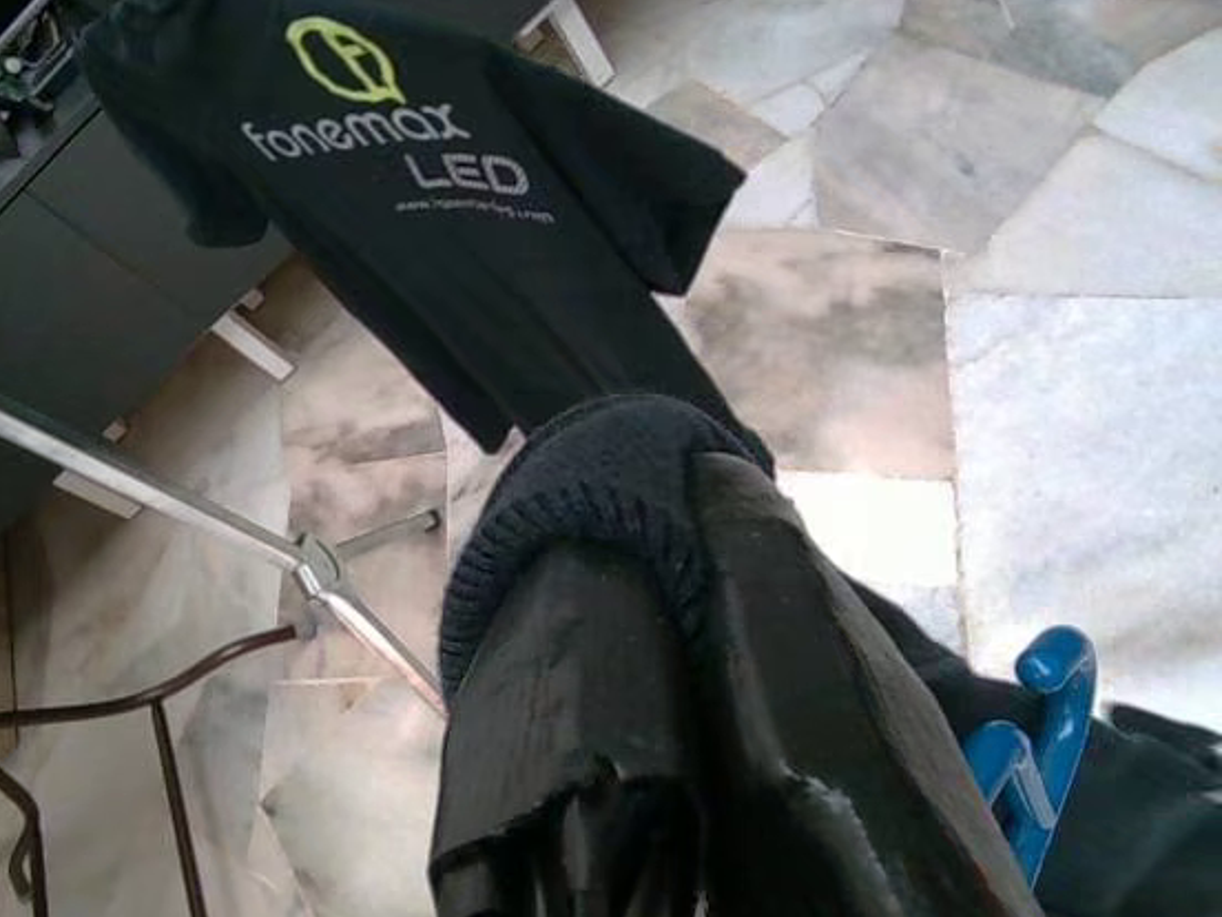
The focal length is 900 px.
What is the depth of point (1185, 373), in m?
0.84
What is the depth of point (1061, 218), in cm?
97.1
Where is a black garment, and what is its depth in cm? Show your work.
Location: (485, 207)
Edges: (87, 37), (682, 341)
Size in pixels = √((682 - 87)² + (341 - 37)²) = 668 px
Actual size ≈ 49.0 cm
Distance = focal length · actual size / size in pixels = 900 · 49.0 / 668 = 66.0 cm
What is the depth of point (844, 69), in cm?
123.0
